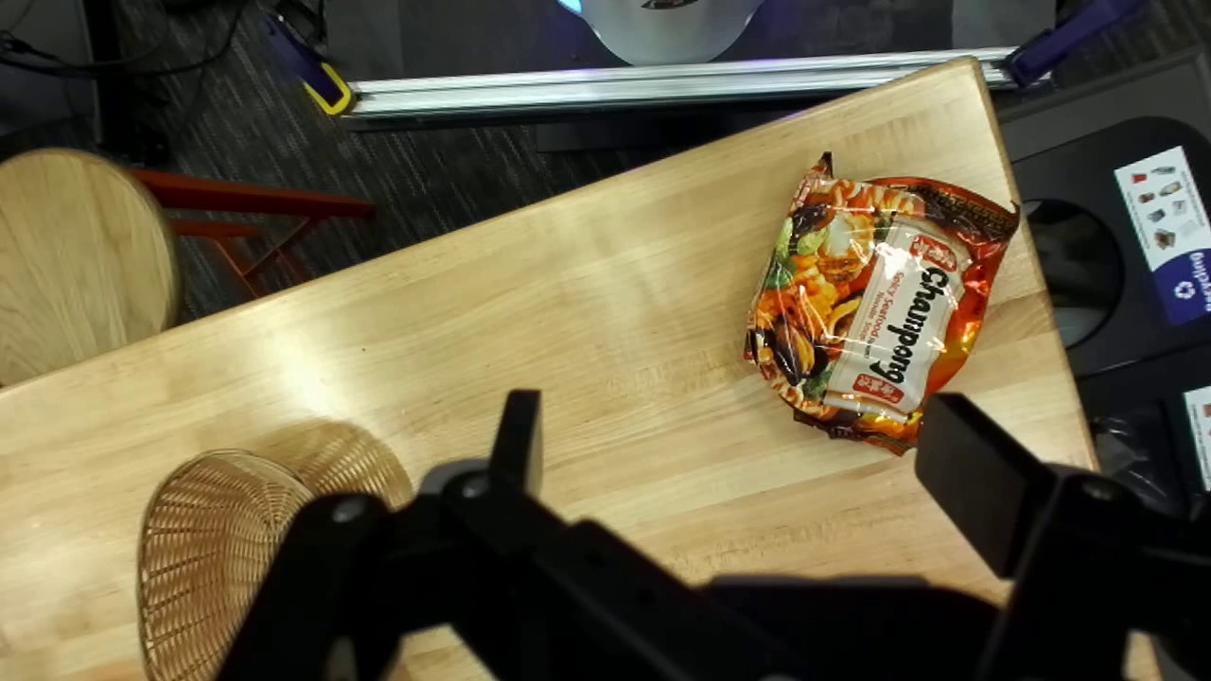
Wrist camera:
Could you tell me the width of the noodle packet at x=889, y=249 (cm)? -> Approx. 12.9cm
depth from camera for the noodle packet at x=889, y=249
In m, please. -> Approx. 0.412m
